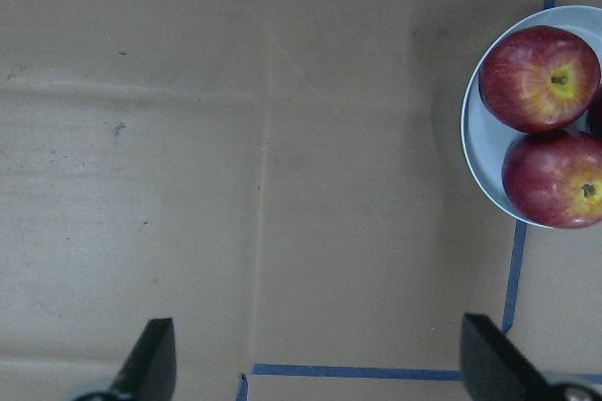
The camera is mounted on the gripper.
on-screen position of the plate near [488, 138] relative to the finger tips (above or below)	above
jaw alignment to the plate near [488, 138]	16.2 cm to the right, 5.1 cm up
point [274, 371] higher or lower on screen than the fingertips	lower
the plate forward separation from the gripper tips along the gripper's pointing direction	24.6 cm
